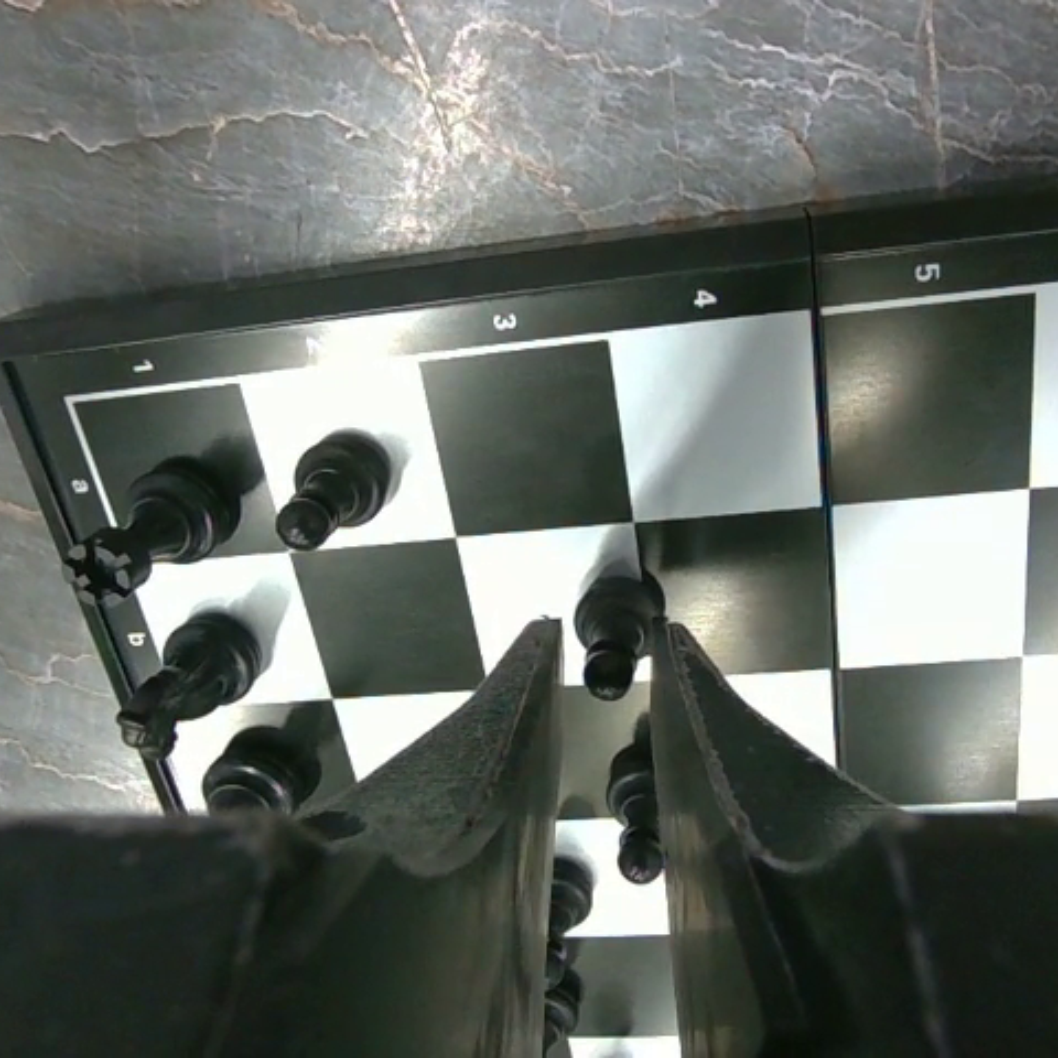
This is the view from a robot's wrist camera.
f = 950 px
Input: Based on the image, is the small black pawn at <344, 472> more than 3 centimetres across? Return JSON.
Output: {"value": false}
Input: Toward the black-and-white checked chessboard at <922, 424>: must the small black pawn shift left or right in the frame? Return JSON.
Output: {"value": "right"}
